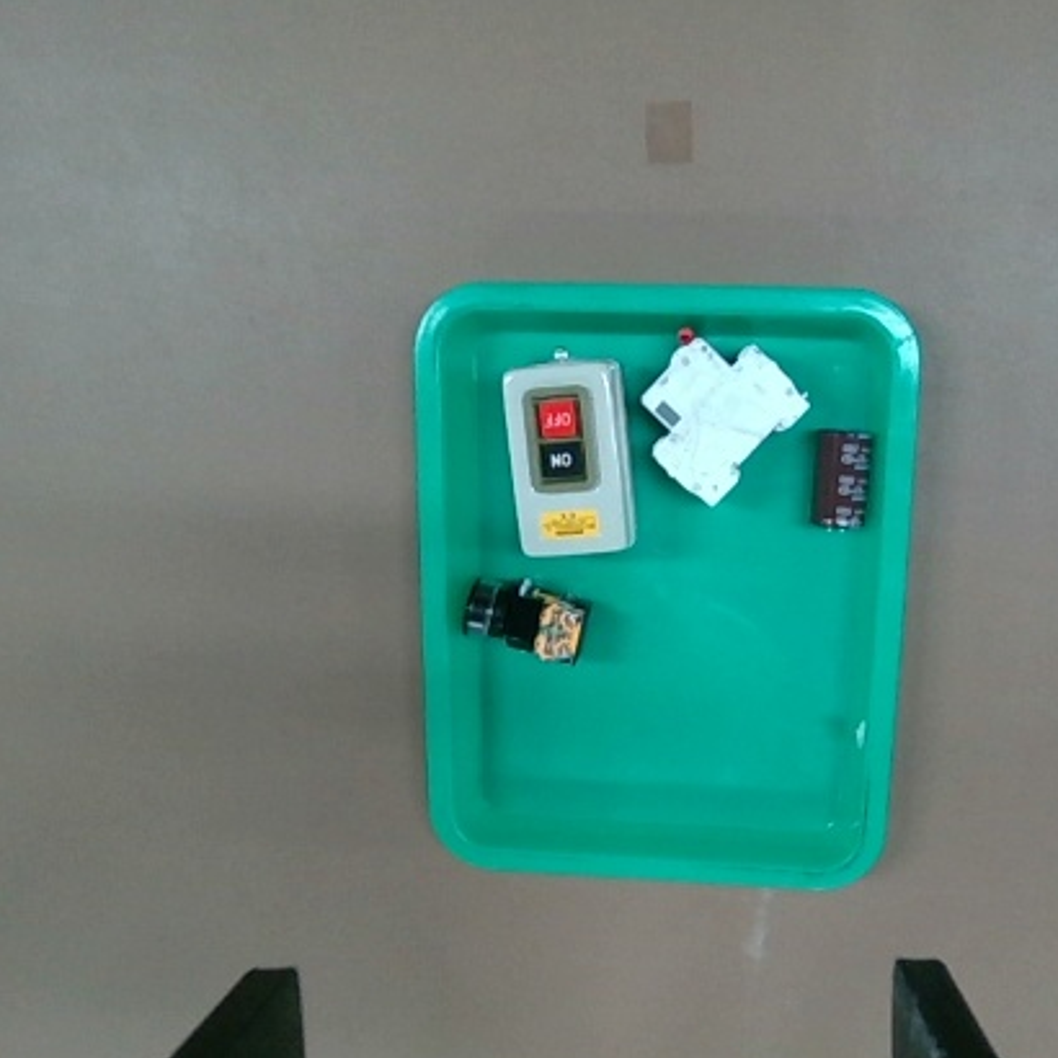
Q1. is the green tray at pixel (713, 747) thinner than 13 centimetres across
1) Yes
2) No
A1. 2

